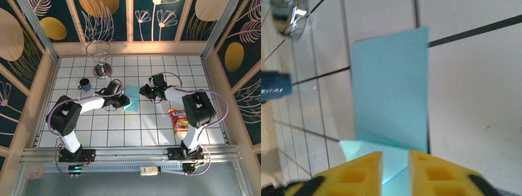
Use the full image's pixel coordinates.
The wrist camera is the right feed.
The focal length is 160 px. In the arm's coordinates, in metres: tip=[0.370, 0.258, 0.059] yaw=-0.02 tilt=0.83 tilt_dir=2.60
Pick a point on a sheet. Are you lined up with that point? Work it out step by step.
Sheet: at (391, 90)
Going straight down, the gripper lands at: (435, 139)
Gap right in the picture ≈ -0.045 m
Gap up in the picture ≈ 0.038 m
Picture right, in the arm's axes = (cos(yaw), sin(yaw)) = (cos(-0.02), sin(-0.02)) = (1.000, -0.020)
Picture up, in the arm's axes = (-sin(yaw), cos(yaw)) = (0.020, 1.000)
Move = gap right · picture right + gap up · picture up = -0.045 · (1.000, -0.020) + 0.038 · (0.020, 1.000) = (-0.044, 0.039) m
New position = tip + move = (0.370, 0.258) + (-0.044, 0.039) = (0.326, 0.297) m
Distance to move = √((-0.044)² + 0.039²) = 0.059 m
Lined up (within 0.02 m)? 0.059 ≥ 0.02, so no
